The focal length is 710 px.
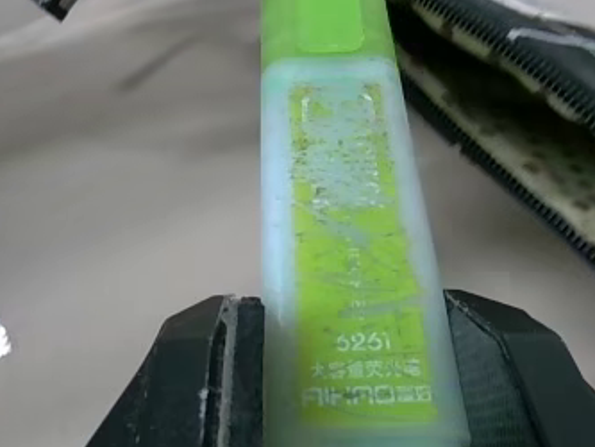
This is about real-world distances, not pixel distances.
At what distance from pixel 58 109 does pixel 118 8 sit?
0.072 m

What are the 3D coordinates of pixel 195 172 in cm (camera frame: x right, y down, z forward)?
(-3.7, -1.8, 25.7)

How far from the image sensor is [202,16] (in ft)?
1.061

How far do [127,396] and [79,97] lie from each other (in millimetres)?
259

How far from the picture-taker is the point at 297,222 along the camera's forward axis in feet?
0.322

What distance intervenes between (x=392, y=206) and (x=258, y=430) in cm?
4.2

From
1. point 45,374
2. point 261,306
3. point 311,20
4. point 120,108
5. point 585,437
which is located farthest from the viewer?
point 120,108

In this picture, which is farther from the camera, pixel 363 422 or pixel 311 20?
pixel 311 20

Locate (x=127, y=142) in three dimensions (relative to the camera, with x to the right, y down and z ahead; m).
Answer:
(-0.067, -0.032, 0.277)

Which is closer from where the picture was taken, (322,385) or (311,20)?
(322,385)

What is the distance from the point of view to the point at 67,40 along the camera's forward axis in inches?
13.33

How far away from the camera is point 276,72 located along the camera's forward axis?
0.394ft

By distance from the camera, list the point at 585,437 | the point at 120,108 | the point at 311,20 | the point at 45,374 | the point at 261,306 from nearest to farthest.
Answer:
the point at 585,437
the point at 261,306
the point at 311,20
the point at 45,374
the point at 120,108

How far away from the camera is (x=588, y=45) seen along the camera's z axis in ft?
0.547

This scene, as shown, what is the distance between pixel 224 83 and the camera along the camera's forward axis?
28.8cm

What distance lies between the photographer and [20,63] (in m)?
0.335

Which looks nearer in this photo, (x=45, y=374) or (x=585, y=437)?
(x=585, y=437)

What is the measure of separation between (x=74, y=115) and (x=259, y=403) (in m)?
0.251

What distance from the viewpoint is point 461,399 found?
8.1 cm

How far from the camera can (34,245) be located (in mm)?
252

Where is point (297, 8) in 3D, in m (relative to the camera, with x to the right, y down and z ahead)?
(0.000, -0.039, 0.129)
